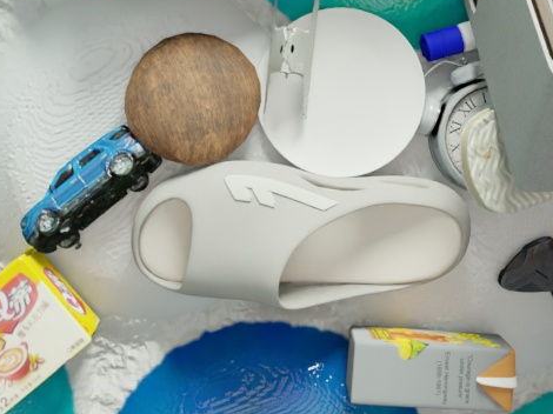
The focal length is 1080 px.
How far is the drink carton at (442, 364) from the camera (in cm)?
84.5
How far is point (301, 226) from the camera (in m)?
0.779
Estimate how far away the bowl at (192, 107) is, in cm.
82.4
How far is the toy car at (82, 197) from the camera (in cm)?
82.4
